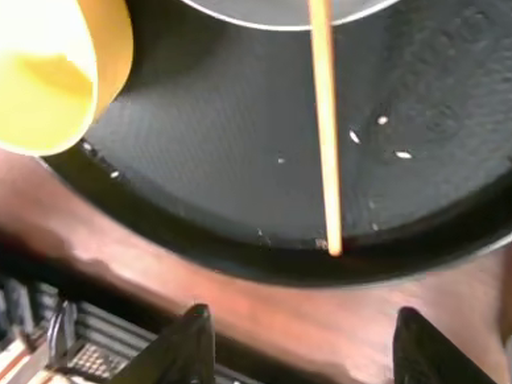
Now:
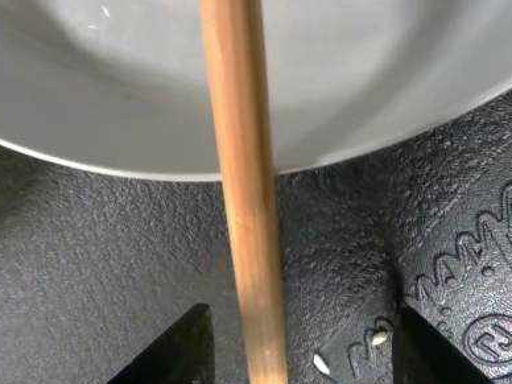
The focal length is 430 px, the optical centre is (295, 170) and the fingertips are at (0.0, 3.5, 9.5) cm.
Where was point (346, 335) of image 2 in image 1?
[367, 120]
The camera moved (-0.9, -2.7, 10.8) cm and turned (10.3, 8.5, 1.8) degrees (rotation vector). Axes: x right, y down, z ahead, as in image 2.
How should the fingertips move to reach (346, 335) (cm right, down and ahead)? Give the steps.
In image 1: (367, 120)
Lens distortion: small
Corrected for the turn = (367, 120) rotated by (-10.3, -8.5, -1.8) degrees = (302, 197)
Shift in y = 197 − 335 = -138 px
Pixels from centre = 197 − 170 = 27 px
Depth = (focal length × move down − pixels from centre × move ahead) ÷ shift = (430 × (-2.7) − 27 × 10.8) ÷ (-138) = (-1161 − 291.6) ÷ (-138) = -1452.6 ÷ (-138) = 10.5 cm
Right of the camera = (x − centre x) × depth ÷ focal length = (346 − 295) × 10.5 ÷ 430 = 1.2 cm
Down from the camera = (y − centre y) × depth ÷ focal length = (335 − 170) × 10.5 ÷ 430 = 4.0 cm
From the fingertips = (right, down, depth) − fingertips = (1.2, 4.0, 10.5) − (0.0, 3.5, 9.5) = (1.2, 0.5, 1.0) cm
Between the fingers? maybe
